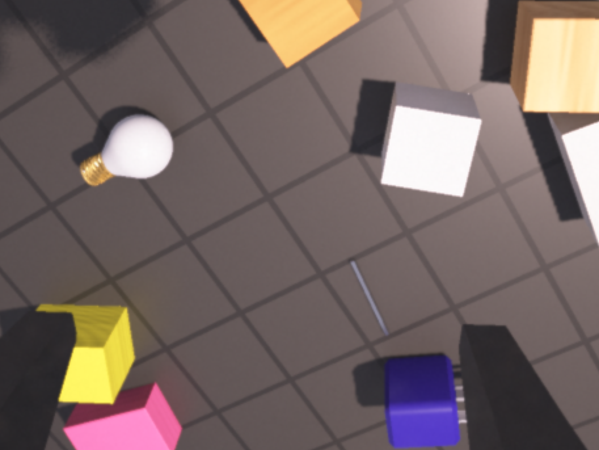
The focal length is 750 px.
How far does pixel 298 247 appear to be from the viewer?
343 millimetres

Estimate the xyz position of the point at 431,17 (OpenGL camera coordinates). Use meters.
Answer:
(0.052, 0.081, -0.289)

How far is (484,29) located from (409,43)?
2.9cm

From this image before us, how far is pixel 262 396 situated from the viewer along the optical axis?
1.264 ft

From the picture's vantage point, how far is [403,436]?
0.337m

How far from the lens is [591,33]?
0.253 metres

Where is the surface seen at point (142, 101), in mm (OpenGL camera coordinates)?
(-67, 52, -318)

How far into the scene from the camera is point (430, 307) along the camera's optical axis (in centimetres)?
35.0

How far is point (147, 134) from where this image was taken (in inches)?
11.88

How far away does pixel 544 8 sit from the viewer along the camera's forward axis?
268 mm

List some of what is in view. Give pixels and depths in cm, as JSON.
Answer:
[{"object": "cube", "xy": [302, 0], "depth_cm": 26.0}, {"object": "bulb", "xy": [130, 151], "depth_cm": 30.0}]

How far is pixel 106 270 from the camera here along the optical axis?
0.360m

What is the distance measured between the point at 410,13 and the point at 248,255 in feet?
0.431
